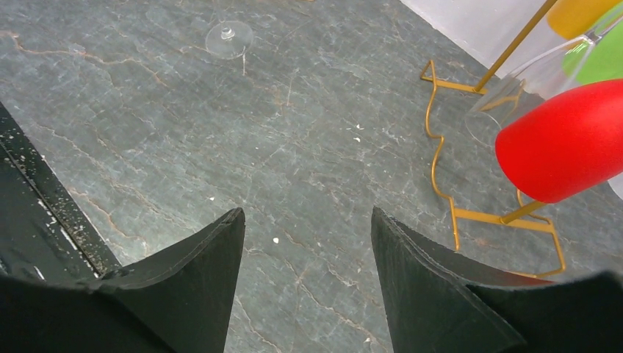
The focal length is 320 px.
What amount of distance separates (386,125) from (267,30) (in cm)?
27.3

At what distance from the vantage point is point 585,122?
0.232m

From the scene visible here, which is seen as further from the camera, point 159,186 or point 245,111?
point 245,111

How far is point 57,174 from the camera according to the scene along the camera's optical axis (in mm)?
385

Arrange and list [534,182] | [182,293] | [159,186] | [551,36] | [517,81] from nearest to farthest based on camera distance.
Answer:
[182,293], [534,182], [517,81], [159,186], [551,36]

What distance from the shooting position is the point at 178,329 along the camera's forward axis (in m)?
0.075

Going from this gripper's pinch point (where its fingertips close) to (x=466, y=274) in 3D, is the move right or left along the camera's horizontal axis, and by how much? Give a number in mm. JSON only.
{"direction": "right", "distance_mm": 37}

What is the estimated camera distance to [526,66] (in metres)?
0.302

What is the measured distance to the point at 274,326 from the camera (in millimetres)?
354

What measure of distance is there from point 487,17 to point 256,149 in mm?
512

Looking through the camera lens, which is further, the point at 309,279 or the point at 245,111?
the point at 245,111

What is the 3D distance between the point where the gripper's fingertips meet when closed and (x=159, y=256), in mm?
74

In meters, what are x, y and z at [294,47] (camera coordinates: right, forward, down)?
(-0.027, 0.558, -0.230)

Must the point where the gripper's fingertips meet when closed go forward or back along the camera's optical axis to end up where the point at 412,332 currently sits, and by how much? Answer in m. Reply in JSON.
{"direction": "back", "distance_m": 0.059}

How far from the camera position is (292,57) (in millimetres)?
546

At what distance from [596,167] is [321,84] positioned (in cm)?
38.4

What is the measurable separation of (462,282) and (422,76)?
22.93 inches

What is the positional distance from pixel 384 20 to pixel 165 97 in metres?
0.450

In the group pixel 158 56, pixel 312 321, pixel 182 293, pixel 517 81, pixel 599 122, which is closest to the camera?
pixel 182 293

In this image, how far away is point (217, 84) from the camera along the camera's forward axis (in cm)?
49.2

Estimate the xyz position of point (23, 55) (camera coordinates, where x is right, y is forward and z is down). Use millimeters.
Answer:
(-412, 453, -176)

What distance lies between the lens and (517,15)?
563 millimetres

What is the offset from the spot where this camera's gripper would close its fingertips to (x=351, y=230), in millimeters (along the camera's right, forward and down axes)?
(56, 272, 53)

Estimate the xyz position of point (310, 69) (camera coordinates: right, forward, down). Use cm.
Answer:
(0.1, 54.2, -18.5)

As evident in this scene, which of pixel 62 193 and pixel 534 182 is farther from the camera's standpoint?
pixel 62 193

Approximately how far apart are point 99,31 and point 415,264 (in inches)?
23.73

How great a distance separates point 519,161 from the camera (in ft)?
0.897
